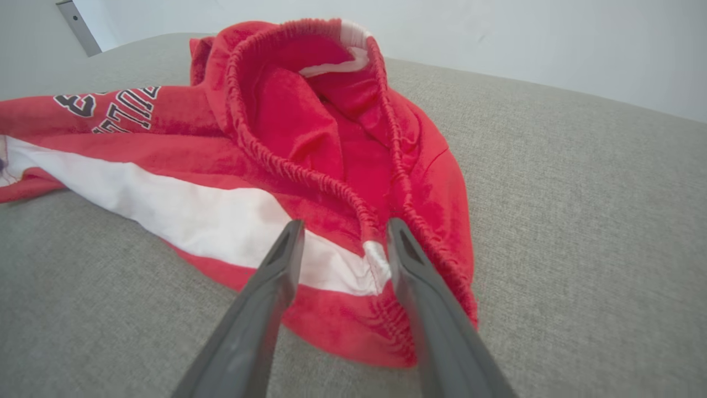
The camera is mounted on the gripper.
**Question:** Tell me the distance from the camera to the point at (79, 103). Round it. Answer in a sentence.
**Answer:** The distance from the camera to the point at (79, 103) comes out to 7 in.

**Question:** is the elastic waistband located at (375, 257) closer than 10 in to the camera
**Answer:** Yes

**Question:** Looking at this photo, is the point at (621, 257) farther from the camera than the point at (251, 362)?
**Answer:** Yes

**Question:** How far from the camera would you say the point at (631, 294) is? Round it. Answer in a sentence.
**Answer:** The point at (631, 294) has a depth from the camera of 5 in.

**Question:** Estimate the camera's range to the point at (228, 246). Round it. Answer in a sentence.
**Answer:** The distance from the camera to the point at (228, 246) is 5 in.

